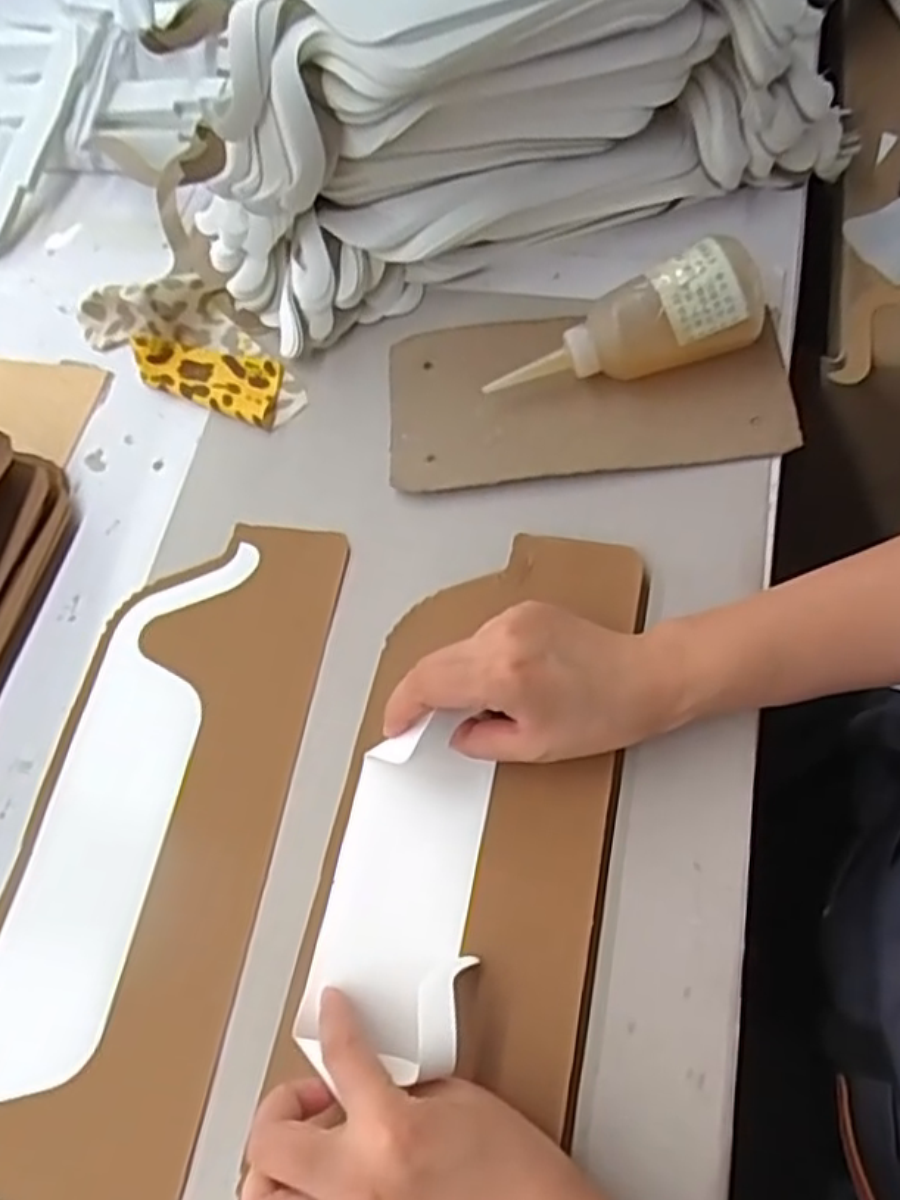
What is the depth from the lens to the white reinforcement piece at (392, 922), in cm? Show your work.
Edge pixels: (459, 718), (387, 1071)
Real size across the line of sight ≈ 17.3 cm
Size in the image = √((459 - 387)² + (1071 - 718)²) = 360 px
Focal length ≈ 850 px
Distance = focal length · real size / size in the image = 850 · 17.3 / 360 = 40.8 cm
